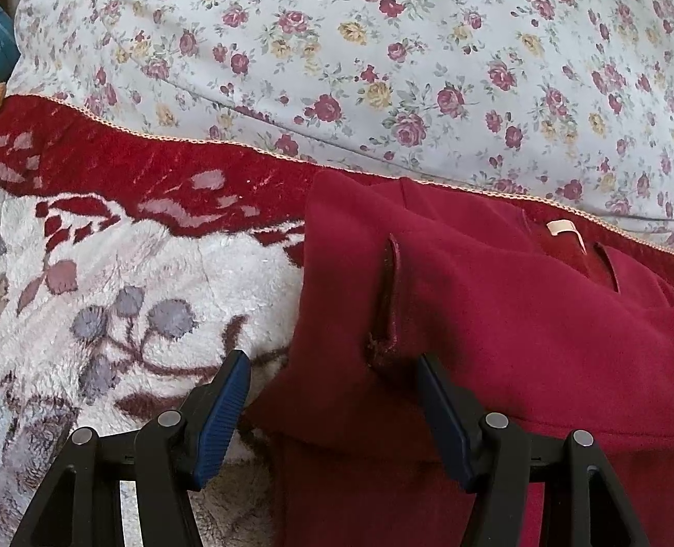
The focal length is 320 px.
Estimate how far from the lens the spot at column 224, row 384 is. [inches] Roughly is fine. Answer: about 4 inches
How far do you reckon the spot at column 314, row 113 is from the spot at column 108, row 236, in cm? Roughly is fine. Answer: about 20 centimeters
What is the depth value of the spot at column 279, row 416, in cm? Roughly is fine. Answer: about 11 centimeters
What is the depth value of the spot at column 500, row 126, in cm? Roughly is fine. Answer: about 24 centimeters
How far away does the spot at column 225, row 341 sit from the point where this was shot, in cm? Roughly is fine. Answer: about 14 centimeters
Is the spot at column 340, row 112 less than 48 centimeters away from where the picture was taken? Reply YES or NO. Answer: YES
